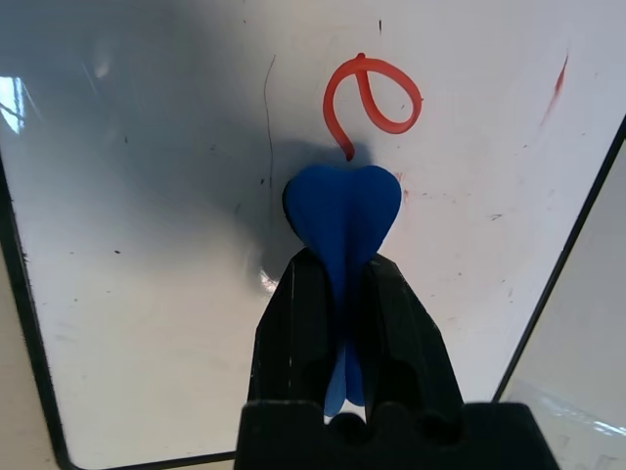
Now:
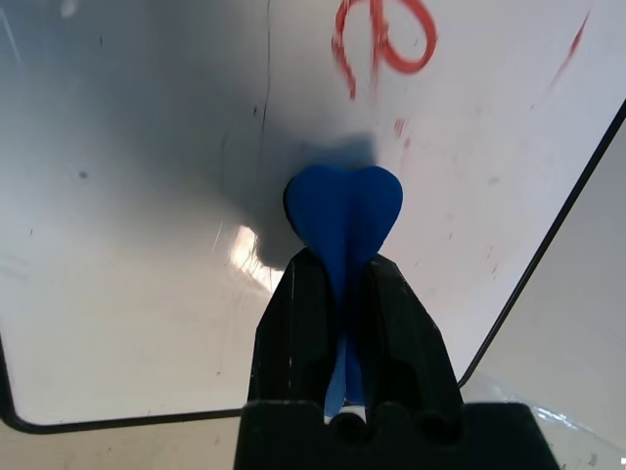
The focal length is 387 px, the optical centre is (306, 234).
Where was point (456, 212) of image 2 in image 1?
[462, 249]
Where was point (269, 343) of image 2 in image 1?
on the gripper
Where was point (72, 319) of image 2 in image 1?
[117, 375]
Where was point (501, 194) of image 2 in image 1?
[505, 227]
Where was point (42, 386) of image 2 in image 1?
[94, 435]
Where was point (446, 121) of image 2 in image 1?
[441, 169]
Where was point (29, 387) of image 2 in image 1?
[83, 437]
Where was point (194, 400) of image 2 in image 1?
[229, 441]
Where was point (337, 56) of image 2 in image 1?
[332, 127]
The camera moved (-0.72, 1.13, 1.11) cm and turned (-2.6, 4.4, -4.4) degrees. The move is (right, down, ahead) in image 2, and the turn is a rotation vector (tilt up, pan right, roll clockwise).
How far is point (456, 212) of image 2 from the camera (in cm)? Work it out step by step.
Match in image 1: (462, 249)
Lens distortion: small
Without the rotation = (462, 249) rotated by (2.6, -4.4, 4.4) degrees = (427, 242)
Disparity in y = 242 - 212 = 30 px
Pixels from centre = 242 - 234 = 8 px
Depth = (focal length * move down - pixels from centre * move ahead) / disparity = (387 * 1.13 - 8 * 1.11) / 30 = (437.31 - 8.88) / 30 = 428.43 / 30 = 14.3 cm
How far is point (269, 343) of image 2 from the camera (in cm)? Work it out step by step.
Match in image 1: it moves with the camera, so can't triangulate
Depth ~ 8.5 cm
